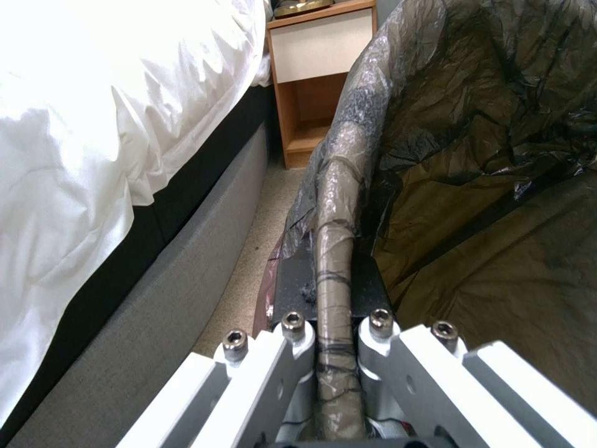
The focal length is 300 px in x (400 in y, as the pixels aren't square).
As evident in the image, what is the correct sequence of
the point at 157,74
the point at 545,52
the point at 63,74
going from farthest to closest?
the point at 157,74 → the point at 63,74 → the point at 545,52

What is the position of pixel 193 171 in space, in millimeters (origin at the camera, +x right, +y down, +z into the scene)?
(-238, -94, 689)

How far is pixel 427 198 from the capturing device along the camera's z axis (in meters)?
0.181

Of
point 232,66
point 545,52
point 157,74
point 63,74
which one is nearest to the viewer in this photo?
point 545,52

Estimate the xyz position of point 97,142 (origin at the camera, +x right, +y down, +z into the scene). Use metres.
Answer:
(-0.249, -0.079, 0.375)

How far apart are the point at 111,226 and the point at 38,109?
0.126 m

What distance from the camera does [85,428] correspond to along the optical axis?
47.4 cm

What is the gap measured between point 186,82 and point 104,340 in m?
0.378

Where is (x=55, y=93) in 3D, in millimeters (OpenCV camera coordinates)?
(-292, -120, 361)

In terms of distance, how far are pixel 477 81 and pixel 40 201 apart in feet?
1.386

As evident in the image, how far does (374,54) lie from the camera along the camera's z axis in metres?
0.129

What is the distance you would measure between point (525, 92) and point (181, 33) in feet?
2.050

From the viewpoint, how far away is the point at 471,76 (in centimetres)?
14.6

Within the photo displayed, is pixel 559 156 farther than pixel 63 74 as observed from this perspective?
No

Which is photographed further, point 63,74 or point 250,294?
point 250,294

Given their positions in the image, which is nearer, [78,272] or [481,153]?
[481,153]

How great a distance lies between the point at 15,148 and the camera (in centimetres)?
31.6

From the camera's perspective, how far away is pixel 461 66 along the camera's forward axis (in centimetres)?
14.3

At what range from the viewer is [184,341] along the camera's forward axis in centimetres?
65.9

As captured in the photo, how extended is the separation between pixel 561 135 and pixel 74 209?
461mm

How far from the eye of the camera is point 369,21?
96.7cm

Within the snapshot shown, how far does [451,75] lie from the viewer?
144 mm

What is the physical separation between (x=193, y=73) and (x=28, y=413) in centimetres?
49.2
